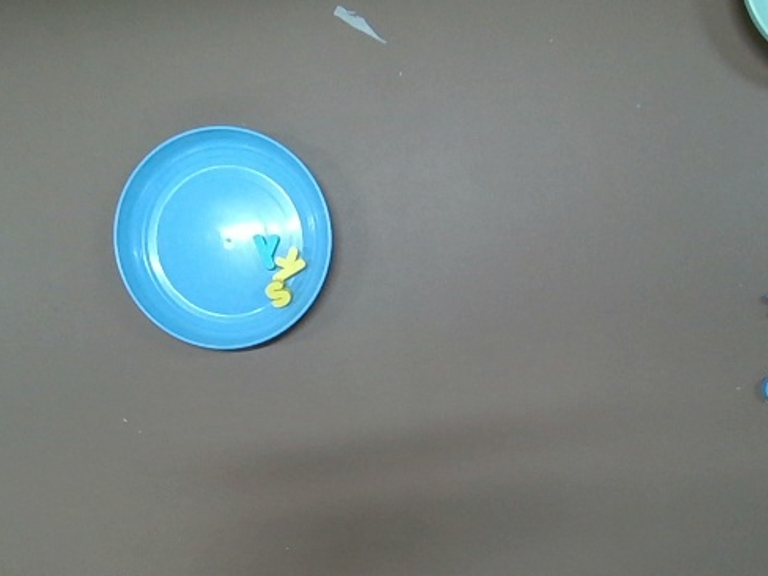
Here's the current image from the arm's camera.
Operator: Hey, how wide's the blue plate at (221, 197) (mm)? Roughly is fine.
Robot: About 197 mm, judging by the image.
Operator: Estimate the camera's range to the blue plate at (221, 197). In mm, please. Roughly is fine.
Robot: 561 mm or so.
